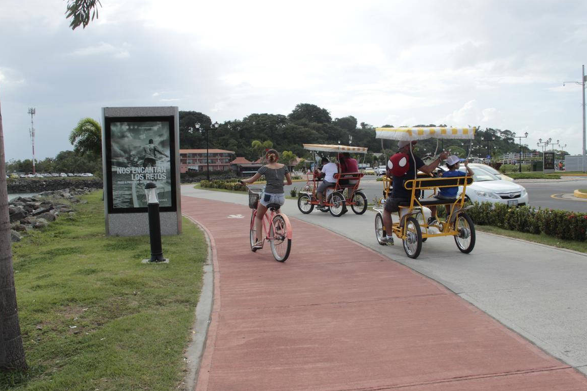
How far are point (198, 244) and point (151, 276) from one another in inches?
117

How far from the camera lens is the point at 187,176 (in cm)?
6958

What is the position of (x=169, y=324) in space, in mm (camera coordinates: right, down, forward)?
(-1194, 1246, 4897)

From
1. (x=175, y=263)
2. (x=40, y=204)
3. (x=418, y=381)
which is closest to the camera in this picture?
(x=418, y=381)

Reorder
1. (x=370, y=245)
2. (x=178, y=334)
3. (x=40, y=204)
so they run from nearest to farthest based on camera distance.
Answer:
(x=178, y=334) → (x=370, y=245) → (x=40, y=204)

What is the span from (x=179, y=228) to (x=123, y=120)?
2.54 m

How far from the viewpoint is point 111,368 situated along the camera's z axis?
3797 mm

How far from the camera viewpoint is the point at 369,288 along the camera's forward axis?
20.5 feet

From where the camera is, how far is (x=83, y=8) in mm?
5198

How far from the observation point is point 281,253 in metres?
7.92

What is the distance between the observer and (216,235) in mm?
11415

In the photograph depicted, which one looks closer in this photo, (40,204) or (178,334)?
(178,334)

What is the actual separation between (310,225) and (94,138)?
16726 millimetres

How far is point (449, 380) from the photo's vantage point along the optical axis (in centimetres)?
367

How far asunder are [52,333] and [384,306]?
328 cm

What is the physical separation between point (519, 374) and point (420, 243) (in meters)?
3.97

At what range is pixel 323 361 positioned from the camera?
13.3ft

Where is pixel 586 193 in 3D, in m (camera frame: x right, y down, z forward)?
(11.21, -0.07, 19.65)

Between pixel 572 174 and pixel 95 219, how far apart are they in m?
42.2

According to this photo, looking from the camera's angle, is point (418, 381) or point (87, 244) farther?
point (87, 244)

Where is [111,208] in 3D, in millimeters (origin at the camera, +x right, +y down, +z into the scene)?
(-3849, 274, 10770)

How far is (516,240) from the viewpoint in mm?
9304

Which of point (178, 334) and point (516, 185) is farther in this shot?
point (516, 185)
